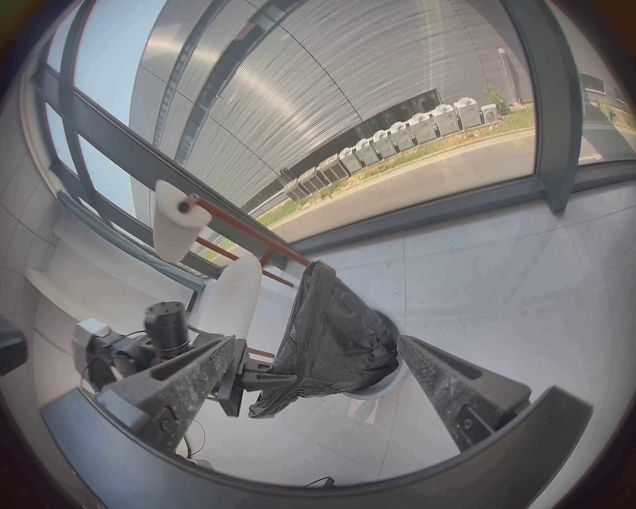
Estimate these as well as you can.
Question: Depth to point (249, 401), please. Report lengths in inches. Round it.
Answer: Approx. 31 inches.

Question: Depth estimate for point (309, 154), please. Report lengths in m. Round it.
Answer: Approx. 0.60 metres.

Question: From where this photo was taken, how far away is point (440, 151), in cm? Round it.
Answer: Approx. 45 centimetres.

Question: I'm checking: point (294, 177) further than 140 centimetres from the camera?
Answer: No.

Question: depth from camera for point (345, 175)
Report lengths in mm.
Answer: Approx. 650 millimetres.

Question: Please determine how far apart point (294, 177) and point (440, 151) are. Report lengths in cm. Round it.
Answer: Approx. 58 centimetres.

